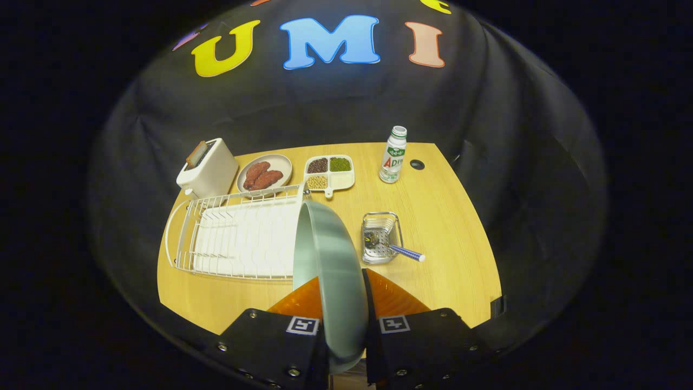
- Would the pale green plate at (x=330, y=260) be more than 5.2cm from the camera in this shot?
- Yes
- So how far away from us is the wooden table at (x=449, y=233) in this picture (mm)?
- 422mm
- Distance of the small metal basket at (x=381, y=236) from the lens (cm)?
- 39.4cm
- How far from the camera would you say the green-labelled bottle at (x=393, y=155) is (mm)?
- 436mm
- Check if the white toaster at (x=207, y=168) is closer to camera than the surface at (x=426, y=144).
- Yes
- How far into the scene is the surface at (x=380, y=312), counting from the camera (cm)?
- 7.5cm
